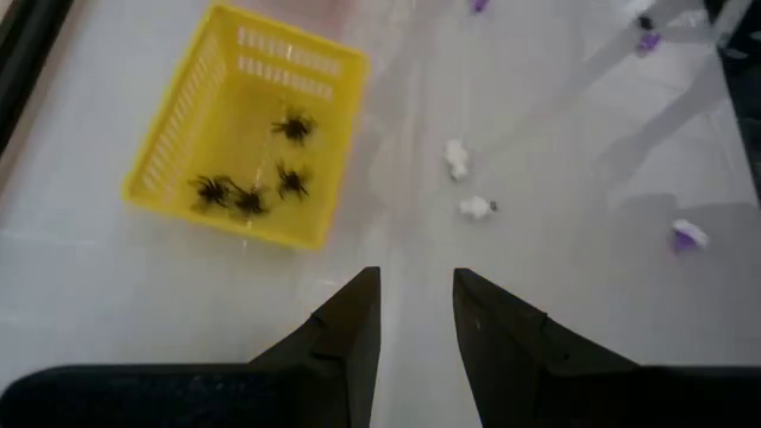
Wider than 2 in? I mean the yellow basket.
Yes

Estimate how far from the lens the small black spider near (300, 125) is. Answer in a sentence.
The small black spider near (300, 125) lies at roughly 11.9 in from the camera.

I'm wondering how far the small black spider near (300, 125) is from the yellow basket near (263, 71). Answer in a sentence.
Taking depth into account, the yellow basket near (263, 71) and the small black spider near (300, 125) are 2.0 in apart.

